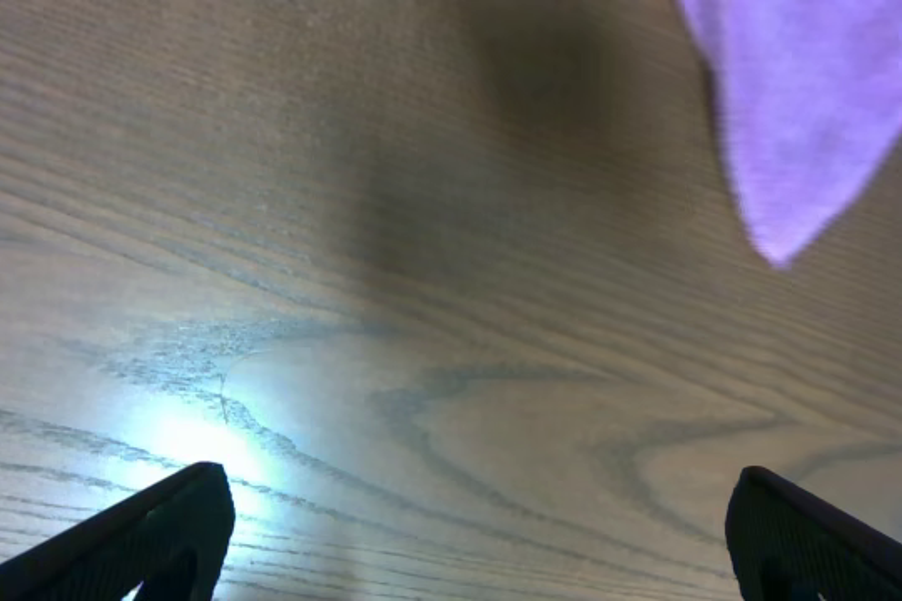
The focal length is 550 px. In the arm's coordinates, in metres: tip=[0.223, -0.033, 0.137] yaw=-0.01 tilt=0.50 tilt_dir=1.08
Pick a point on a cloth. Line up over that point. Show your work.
Cloth: pixel (829, 67)
Spot straight below the gripper: (387, 371)
Gap right in the picture ~ 0.229 m
Gap up in the picture ~ 0.158 m
Picture right, in the arm's axes = (cos(yaw), sin(yaw)) = (cos(-0.01), sin(-0.01)) = (1.000, -0.010)
Picture up, in the arm's axes = (-sin(yaw), cos(yaw)) = (0.010, 1.000)
Move = gap right * picture right + gap up * picture up = 0.229 * (1.000, -0.010) + 0.158 * (0.010, 1.000) = (0.231, 0.156) m
Goal = tip + move = (0.223, -0.033) + (0.231, 0.156) = (0.454, 0.123) m
Distance to move = sqrt(0.231**2 + 0.156**2) = 0.279 m
Lined up to begin with (within 0.02 m)? 0.279 >= 0.02, so no
